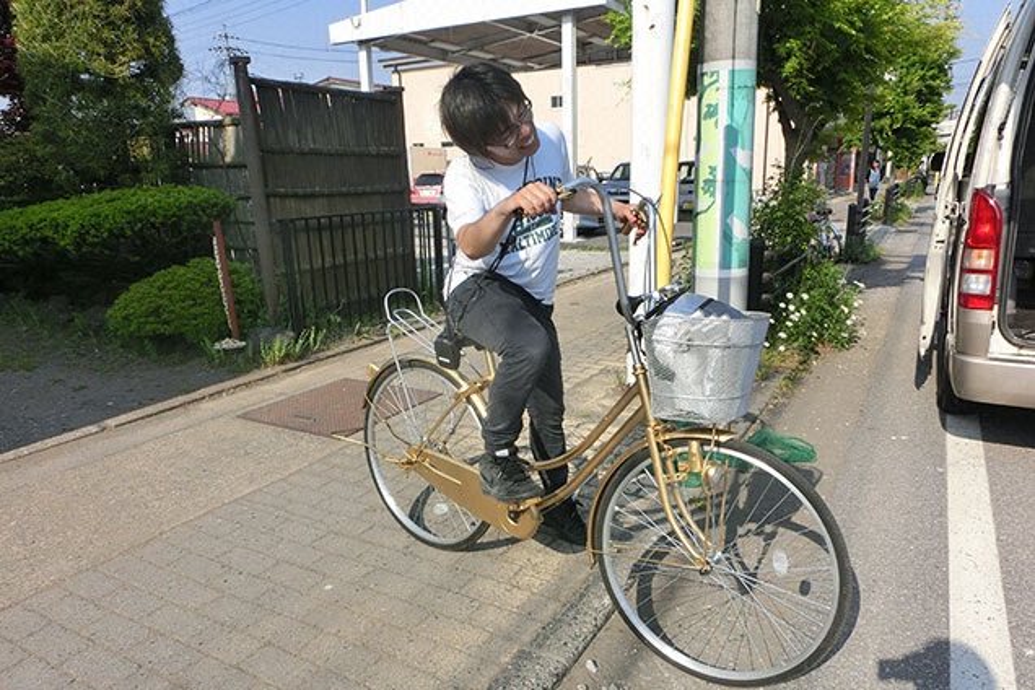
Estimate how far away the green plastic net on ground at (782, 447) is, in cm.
354.5
